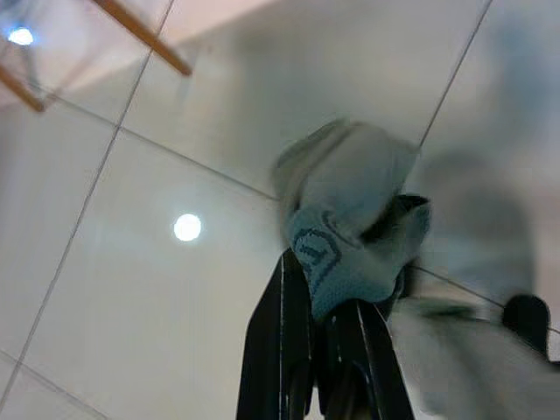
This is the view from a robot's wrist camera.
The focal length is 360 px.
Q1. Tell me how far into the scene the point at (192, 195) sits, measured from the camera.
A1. approximately 28.8 inches

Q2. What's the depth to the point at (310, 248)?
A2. approximately 3.3 inches

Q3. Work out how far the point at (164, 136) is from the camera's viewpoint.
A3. approximately 29.4 inches

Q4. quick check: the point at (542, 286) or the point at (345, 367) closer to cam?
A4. the point at (345, 367)

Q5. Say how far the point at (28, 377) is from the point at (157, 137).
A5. approximately 24.8 inches

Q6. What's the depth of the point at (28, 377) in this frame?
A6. approximately 32.3 inches

